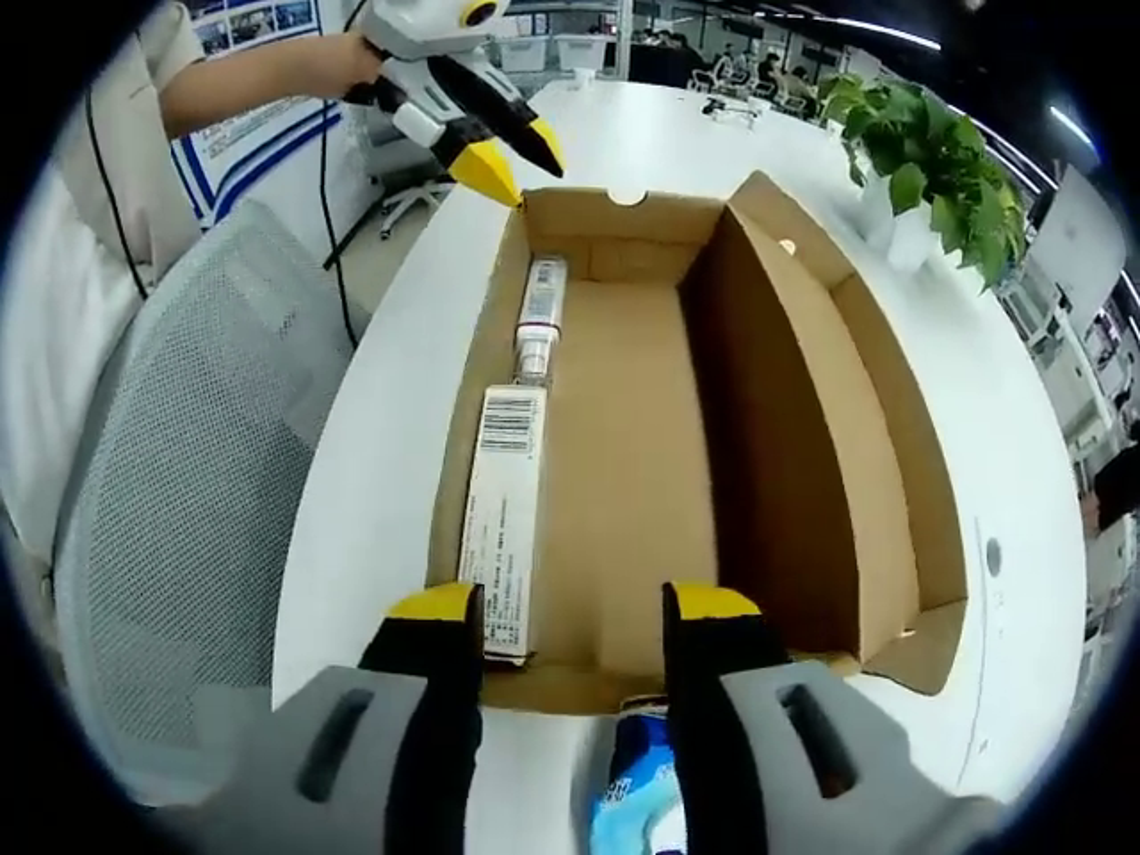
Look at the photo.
I need the width of the long white carton. (Unit: cm) Format: JSON
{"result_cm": 3.0}
What's the 3D distance the white tube at (540, 312) to the open cardboard shoe box at (624, 430) in cm? Format: JSON
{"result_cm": 9.5}
